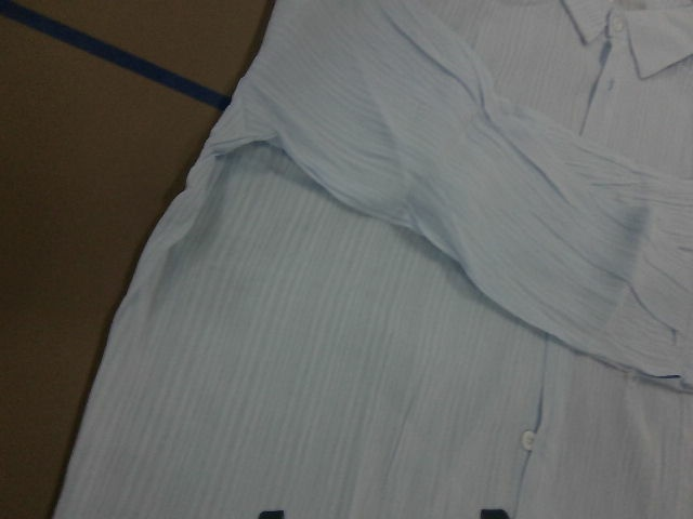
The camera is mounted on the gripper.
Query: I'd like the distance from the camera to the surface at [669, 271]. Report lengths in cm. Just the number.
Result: 41
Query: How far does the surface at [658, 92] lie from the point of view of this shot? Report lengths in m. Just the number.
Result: 0.45
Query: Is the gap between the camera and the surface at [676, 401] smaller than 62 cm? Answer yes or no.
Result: yes
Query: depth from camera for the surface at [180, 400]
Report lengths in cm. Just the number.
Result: 26
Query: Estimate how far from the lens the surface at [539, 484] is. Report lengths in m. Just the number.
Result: 0.33
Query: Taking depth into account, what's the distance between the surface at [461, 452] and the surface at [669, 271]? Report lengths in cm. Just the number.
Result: 24
